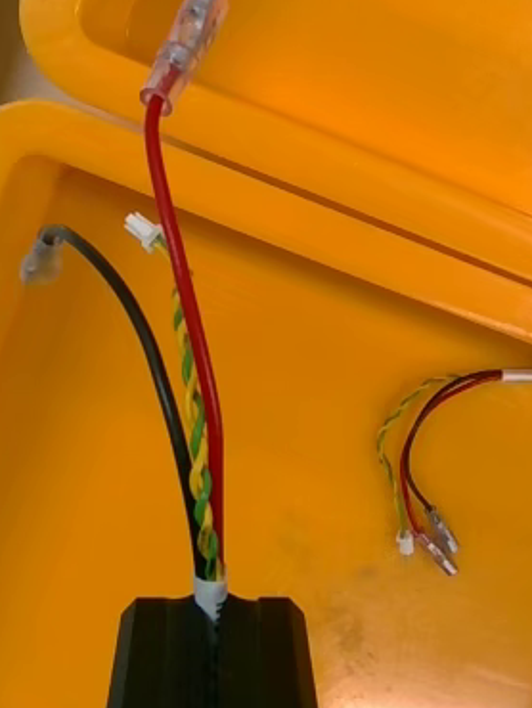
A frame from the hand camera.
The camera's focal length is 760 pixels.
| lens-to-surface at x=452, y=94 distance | 0.261m |
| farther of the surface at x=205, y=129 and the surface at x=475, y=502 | the surface at x=475, y=502 |
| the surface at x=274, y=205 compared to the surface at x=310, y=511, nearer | the surface at x=274, y=205 |
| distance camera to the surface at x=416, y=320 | 0.285m |
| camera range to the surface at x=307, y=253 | 0.209m |
